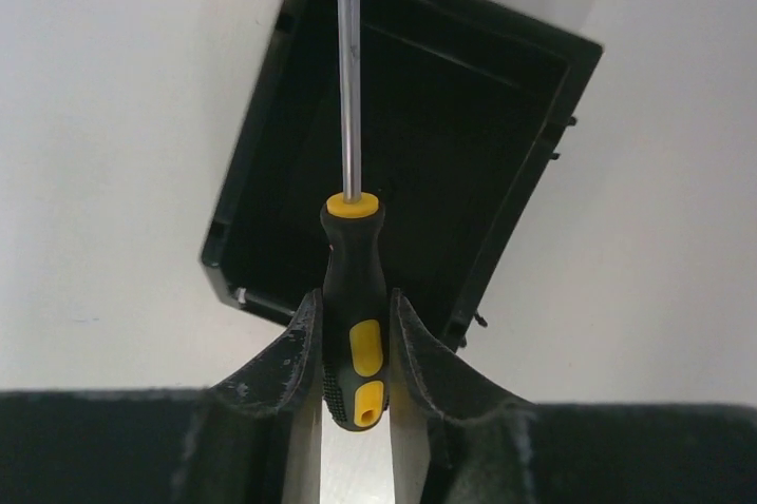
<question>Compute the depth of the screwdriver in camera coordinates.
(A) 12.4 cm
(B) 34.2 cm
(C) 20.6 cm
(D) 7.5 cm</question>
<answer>(A) 12.4 cm</answer>
